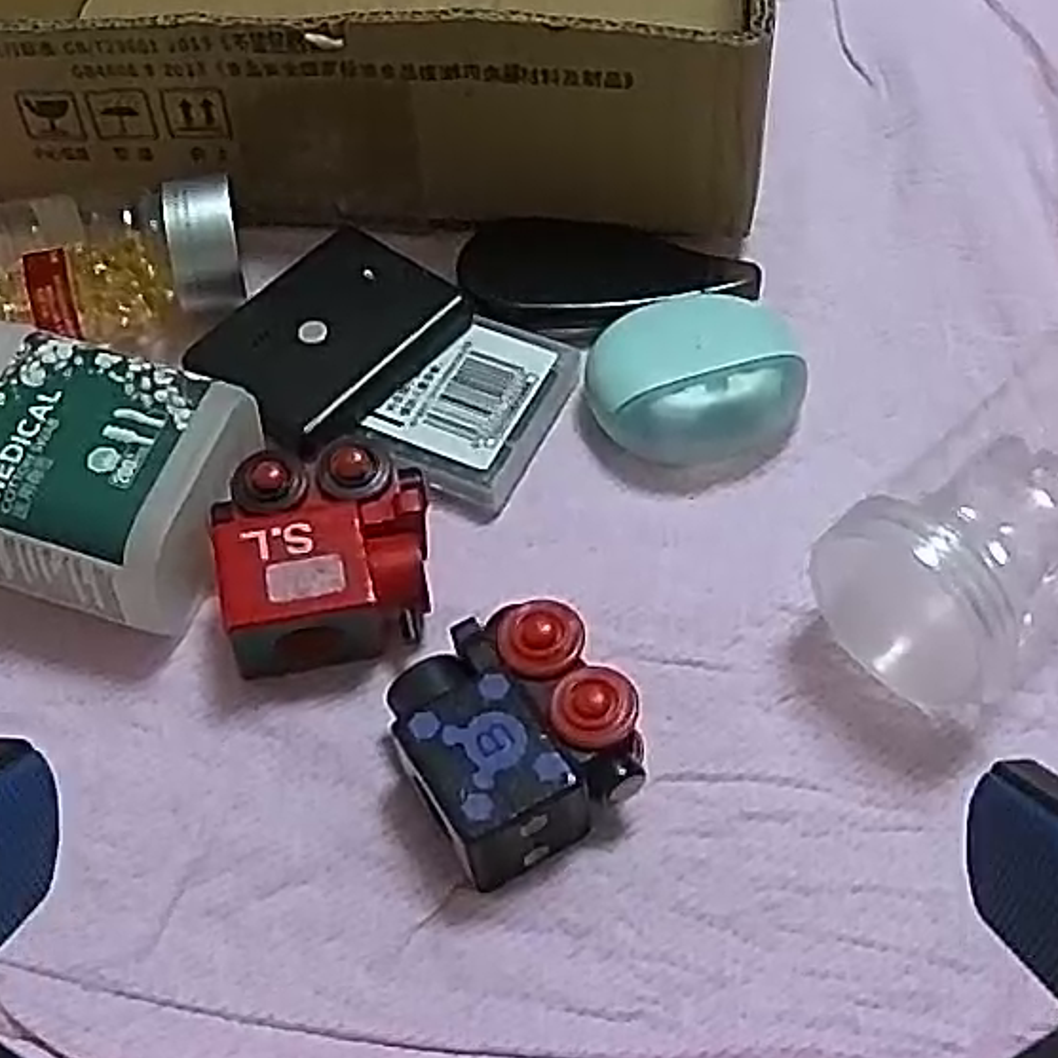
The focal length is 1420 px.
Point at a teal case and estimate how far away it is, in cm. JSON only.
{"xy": [686, 378], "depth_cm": 35.9}
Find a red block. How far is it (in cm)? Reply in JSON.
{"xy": [318, 559], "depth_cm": 31.9}
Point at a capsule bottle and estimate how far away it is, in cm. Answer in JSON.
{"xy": [80, 261], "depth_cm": 37.2}
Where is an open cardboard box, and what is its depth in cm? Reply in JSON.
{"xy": [373, 101], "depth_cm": 38.5}
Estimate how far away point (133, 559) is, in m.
0.310
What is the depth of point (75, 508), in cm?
31.3
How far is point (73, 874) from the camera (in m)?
0.297
